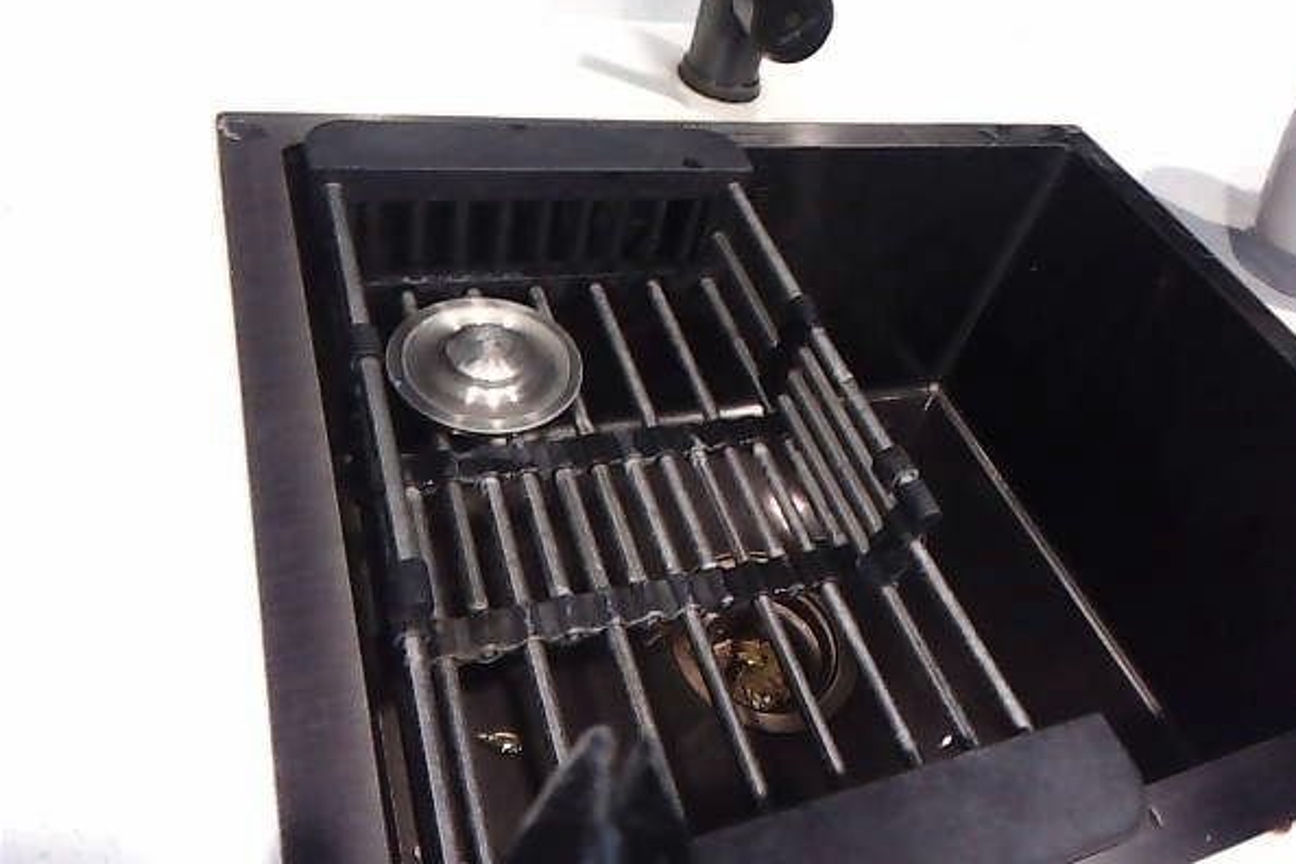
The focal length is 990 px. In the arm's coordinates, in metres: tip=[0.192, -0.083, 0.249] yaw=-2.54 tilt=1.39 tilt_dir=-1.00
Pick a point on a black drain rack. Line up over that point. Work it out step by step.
Black drain rack: at (738, 478)
Where the gripper would land: below the image
Offset right in the image ≈ 0.059 m
Offset up in the image ≈ 0.271 m
Image right, in the arm's axes = (cos(yaw), sin(yaw)) = (cos(-2.54), sin(-2.54)) = (-0.824, -0.566)
Image up, in the arm's axes = (-sin(yaw), cos(yaw)) = (0.566, -0.824)
Move = offset right × image right + offset up × image up = 0.059 × (-0.824, -0.566) + 0.271 × (0.566, -0.824) = (0.105, -0.257) m
Goal = tip + move = (0.192, -0.083) + (0.105, -0.257) = (0.297, -0.340) m
Distance to move = √(0.105² + (-0.257)²) = 0.278 m
Lined up already (within 0.02 m)? 0.278 ≥ 0.02, so no
